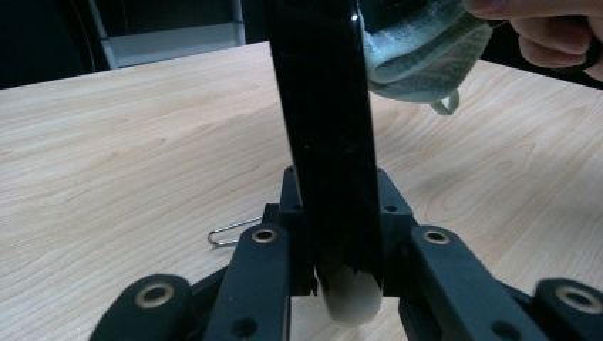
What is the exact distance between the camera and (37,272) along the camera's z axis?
0.582 ft

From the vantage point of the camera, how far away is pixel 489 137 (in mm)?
311

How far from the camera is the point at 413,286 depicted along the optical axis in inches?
2.87

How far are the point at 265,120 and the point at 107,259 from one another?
0.20 metres

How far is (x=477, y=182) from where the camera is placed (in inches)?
9.94

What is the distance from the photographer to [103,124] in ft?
1.04

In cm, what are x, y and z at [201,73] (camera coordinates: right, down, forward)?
(-14.4, -14.0, 43.9)

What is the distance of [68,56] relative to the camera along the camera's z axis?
51.48 inches

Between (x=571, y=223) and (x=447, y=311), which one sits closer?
(x=447, y=311)

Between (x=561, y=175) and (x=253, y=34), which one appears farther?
(x=253, y=34)

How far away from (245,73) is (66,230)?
12.20 inches

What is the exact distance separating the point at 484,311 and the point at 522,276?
0.559 ft

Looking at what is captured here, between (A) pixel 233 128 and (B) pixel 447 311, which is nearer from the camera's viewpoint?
(B) pixel 447 311

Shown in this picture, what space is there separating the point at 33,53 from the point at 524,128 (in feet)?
5.62

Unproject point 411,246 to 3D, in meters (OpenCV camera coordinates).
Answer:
(0.026, 0.018, 0.072)

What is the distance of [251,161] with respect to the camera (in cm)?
27.1

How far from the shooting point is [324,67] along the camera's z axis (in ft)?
0.18
